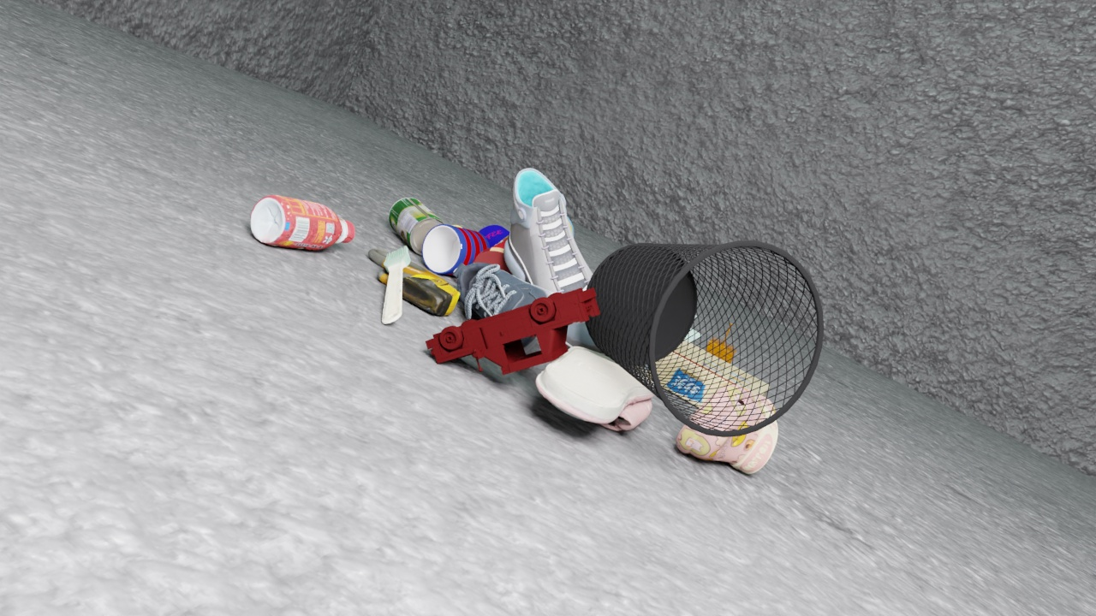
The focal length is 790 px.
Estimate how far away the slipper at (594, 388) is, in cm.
83.6
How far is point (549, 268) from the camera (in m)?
0.954
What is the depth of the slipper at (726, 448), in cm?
89.1
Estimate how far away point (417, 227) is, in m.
1.255
